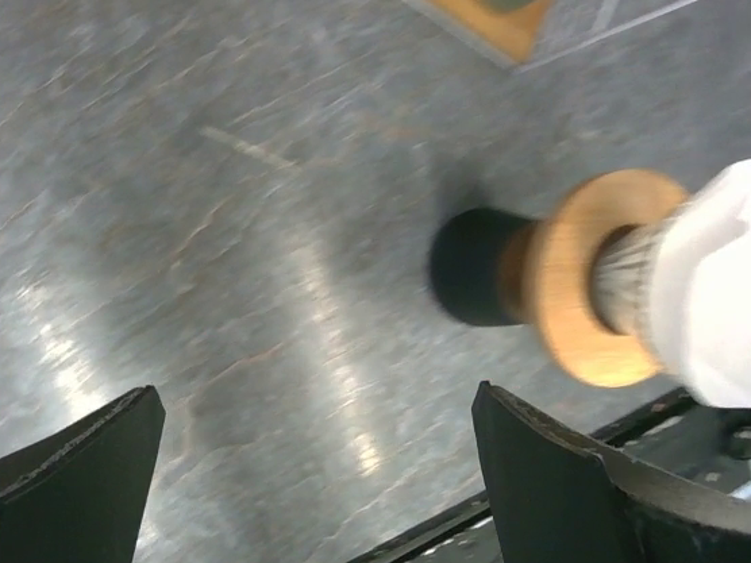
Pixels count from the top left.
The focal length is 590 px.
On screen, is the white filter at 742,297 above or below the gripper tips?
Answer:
Above.
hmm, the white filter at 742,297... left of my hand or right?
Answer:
Right.
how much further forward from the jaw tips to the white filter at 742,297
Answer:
78 mm.
